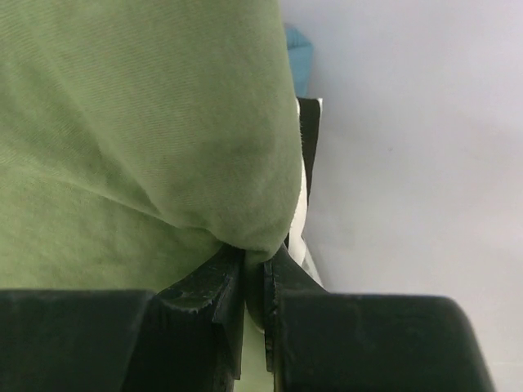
the green cloth at 151,146 left or right of hand: left
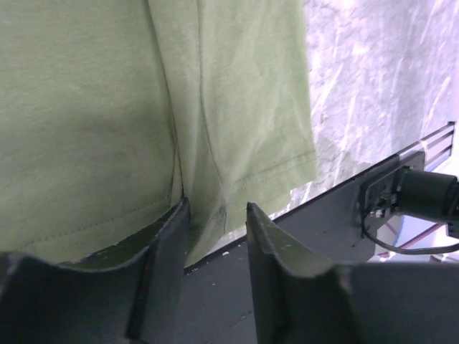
the green cloth at 139,102 left or right of hand: left
